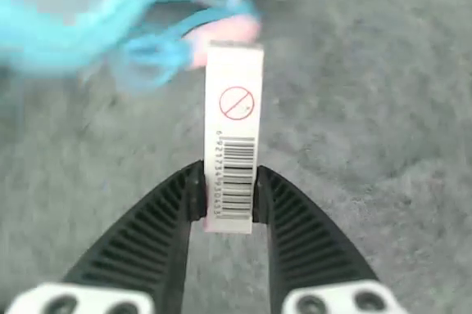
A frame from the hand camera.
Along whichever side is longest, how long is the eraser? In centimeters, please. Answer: I'd guess 6.5 cm.
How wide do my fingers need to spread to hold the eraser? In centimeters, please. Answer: Around 1.8 cm across.
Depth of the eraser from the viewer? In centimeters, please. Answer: Maybe 11.9 cm.
